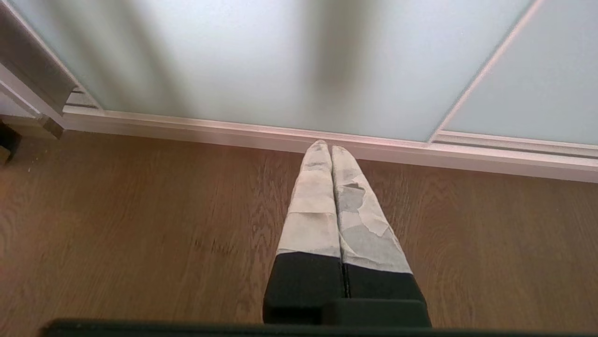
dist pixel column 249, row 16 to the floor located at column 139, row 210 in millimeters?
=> 509 mm
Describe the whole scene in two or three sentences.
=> The camera looks down at a brown wood-grain floor beside frosted, translucent panels set in a pale frame. Two dark gripper fingers with worn, whitish tape on their tips extend from the bottom of the view toward the base of the panels. Part of a dark object shows at the left edge.
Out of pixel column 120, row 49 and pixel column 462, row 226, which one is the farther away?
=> pixel column 462, row 226
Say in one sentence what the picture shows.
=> A gripper with light tape on its fingertips is held over a brown wood-look floor in front of frosted panels with pale frames.
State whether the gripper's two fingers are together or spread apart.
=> Together, closed
